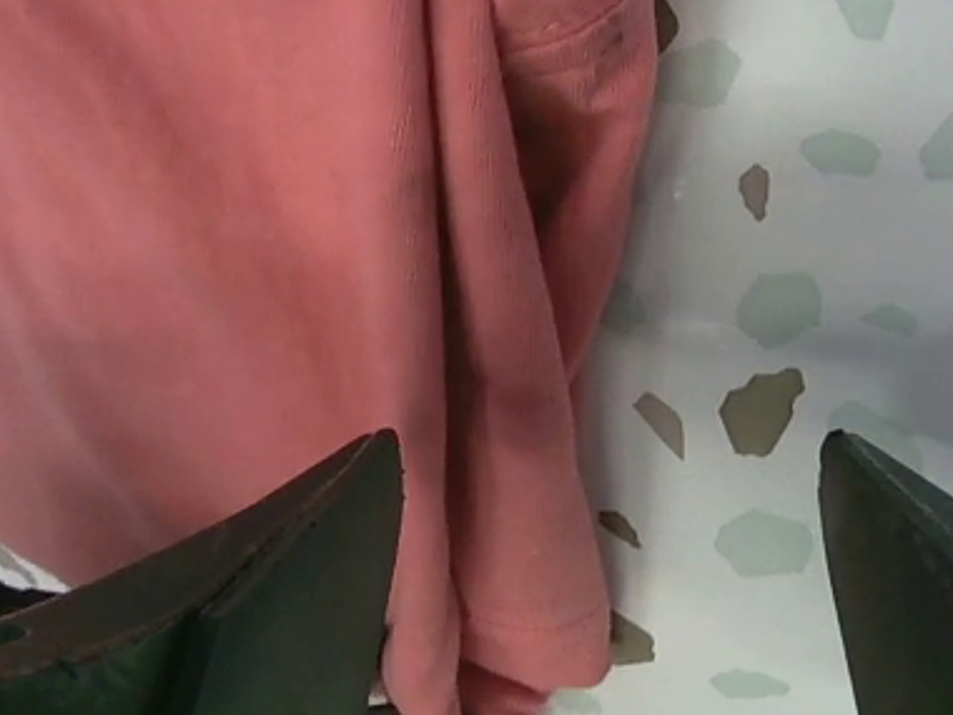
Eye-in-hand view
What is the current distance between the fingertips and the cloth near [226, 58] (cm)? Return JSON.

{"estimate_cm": 9.2}

